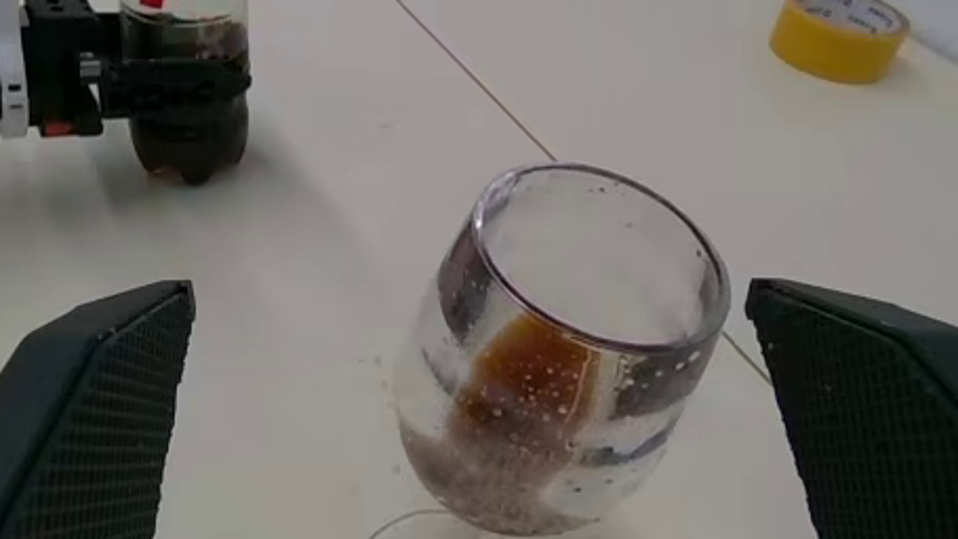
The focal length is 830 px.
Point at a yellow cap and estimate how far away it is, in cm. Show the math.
Pixel: (834, 32)
Edge pixels: (782, 11), (894, 56)
Apparent size = sqrt((894 - 782)^2 + (56 - 11)^2) = 121 px
Real size: about 8.0 cm
Depth = focal length * real size / apparent size = 830 * 8.0 / 121 = 54.9 cm
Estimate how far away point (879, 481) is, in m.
0.076
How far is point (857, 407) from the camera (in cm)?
8.0
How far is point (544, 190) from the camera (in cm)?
18.4
